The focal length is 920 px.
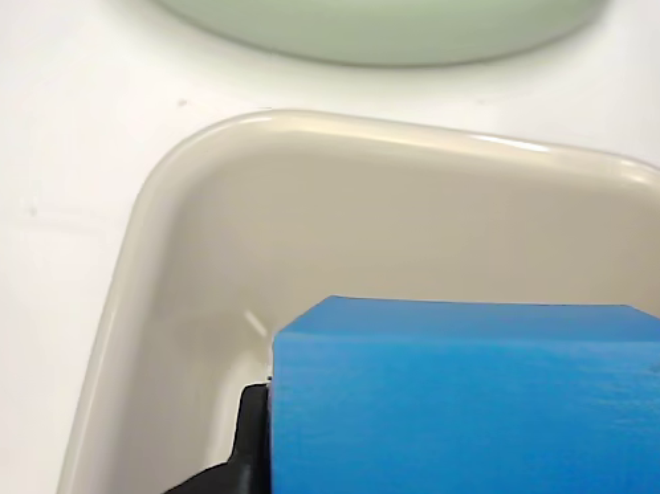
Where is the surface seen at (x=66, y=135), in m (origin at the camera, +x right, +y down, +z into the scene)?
(-0.088, -0.037, 0.291)

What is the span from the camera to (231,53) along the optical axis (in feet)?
1.044

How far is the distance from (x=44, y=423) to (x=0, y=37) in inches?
6.45

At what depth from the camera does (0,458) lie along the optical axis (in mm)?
222

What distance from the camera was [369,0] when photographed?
0.312 m

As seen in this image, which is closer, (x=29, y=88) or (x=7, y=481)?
(x=7, y=481)

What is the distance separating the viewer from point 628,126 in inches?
12.25

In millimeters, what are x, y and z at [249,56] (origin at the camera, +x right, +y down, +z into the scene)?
(-29, -68, 318)

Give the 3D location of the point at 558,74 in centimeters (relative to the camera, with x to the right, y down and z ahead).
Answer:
(8.4, -6.4, 32.5)

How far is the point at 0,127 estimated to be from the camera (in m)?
0.291

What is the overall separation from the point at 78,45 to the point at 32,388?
0.139 metres

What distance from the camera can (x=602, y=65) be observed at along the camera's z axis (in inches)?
13.03

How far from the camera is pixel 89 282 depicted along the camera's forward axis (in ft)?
0.847

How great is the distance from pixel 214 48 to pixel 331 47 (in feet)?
0.144

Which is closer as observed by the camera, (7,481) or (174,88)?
(7,481)

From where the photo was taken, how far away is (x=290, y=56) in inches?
12.46

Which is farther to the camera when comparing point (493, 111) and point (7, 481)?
point (493, 111)

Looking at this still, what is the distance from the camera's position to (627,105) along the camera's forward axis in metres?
0.318

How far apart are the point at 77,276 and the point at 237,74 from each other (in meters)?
0.097

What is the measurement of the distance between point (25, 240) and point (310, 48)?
0.386 feet

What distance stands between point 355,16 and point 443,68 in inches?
1.45
